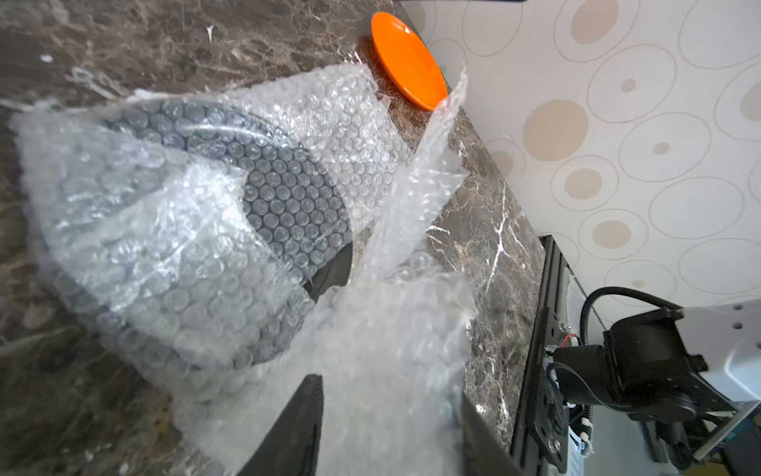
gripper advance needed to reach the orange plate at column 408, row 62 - 15.9 in
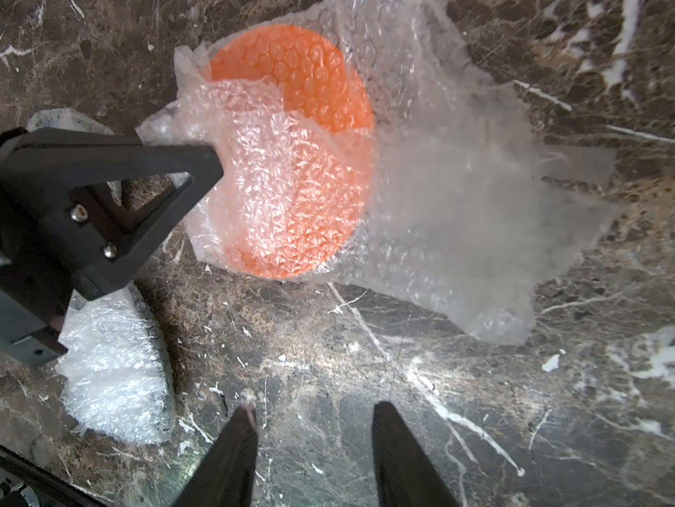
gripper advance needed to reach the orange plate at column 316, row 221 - 4.3 in
